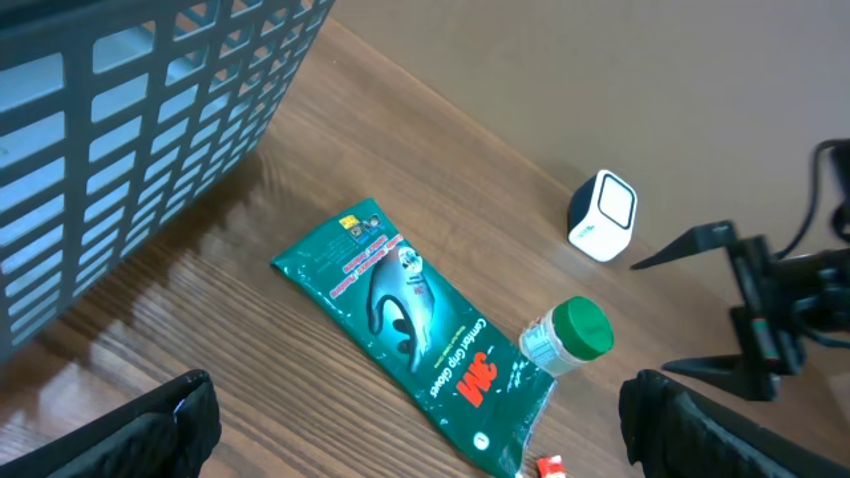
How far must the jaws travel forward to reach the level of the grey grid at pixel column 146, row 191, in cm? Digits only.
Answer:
18
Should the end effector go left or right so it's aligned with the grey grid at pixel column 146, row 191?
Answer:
left
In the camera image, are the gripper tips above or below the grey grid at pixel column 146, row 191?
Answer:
below
